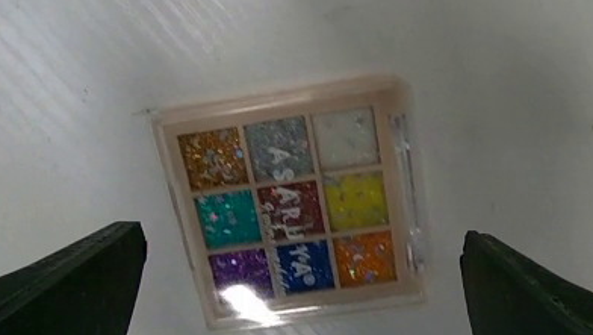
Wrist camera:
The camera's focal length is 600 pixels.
What would you say the width of the small square multicolour palette is, in centimeters?
7.2 centimeters or so.
